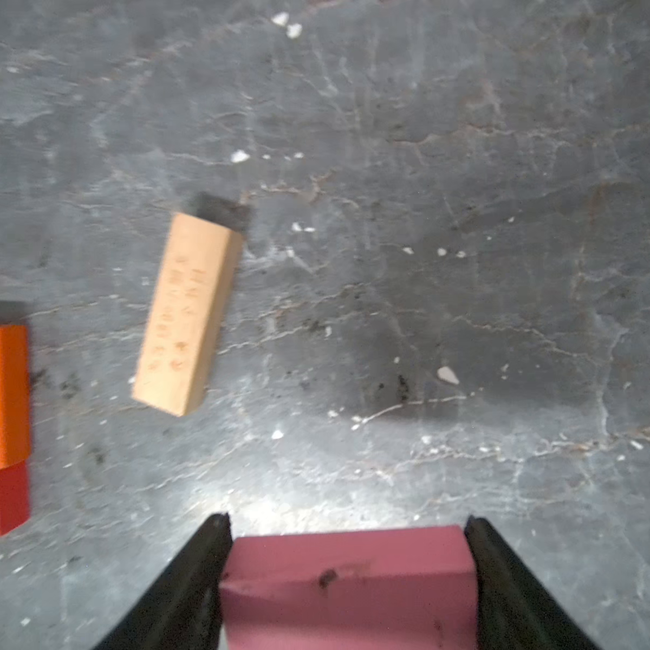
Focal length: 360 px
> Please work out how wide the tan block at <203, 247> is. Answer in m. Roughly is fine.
0.03 metres
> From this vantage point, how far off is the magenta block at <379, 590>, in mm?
78 millimetres
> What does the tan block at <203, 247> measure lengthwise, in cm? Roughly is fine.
7 centimetres
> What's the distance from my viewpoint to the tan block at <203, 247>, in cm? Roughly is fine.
14 centimetres
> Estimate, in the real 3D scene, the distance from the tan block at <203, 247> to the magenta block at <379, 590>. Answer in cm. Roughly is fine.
12 centimetres
